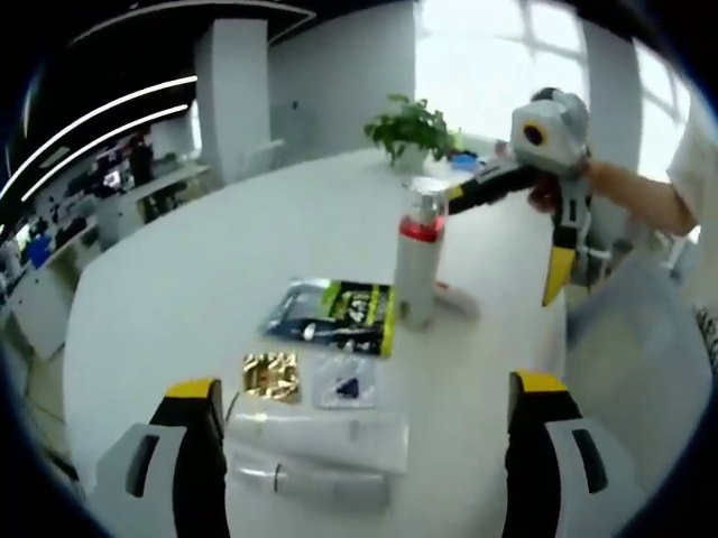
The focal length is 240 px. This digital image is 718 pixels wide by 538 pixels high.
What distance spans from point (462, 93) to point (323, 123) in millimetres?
1775

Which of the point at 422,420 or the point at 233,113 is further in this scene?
the point at 233,113

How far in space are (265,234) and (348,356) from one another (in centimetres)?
35.4

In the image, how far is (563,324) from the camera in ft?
0.839

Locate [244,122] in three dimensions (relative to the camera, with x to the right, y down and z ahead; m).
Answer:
(-1.407, -1.712, 2.157)

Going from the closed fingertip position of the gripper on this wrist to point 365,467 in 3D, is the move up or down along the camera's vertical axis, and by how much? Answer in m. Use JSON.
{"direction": "down", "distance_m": 0.106}

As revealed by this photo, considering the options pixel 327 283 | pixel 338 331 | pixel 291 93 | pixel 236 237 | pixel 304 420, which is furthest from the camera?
pixel 291 93

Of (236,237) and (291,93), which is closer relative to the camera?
(236,237)

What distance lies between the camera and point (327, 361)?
239mm

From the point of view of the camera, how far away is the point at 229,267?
1.271 feet

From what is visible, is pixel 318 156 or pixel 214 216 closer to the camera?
pixel 214 216

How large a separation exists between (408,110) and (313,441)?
1070 millimetres

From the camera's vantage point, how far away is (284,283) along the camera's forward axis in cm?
35.0

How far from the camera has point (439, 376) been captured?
222mm

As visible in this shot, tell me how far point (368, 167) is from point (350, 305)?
2.888ft

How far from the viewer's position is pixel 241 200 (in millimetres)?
720

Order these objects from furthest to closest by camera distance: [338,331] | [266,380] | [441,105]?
[441,105]
[338,331]
[266,380]

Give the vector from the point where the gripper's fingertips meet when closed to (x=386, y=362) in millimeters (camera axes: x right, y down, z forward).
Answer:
(26, 49, 115)

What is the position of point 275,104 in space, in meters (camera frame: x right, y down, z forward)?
(-1.355, -2.504, 2.836)

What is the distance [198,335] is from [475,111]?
255.9 cm

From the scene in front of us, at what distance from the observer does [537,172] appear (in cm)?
18.7

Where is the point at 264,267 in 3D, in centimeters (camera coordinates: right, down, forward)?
(-17.1, -0.3, 38.5)

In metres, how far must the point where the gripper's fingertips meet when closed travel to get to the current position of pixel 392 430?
0.105

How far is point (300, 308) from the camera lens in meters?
0.302

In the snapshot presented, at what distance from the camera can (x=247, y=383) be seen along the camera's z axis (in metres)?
0.210

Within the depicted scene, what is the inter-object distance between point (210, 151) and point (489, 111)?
3048 mm

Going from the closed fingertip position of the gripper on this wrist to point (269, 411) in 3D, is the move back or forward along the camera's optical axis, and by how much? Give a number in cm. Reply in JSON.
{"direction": "forward", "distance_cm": 4.4}
